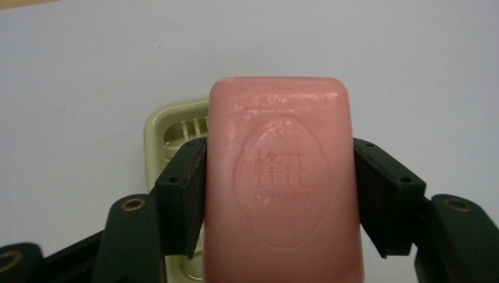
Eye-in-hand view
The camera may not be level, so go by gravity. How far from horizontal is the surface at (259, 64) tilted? 0 degrees.
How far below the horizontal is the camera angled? 67 degrees.
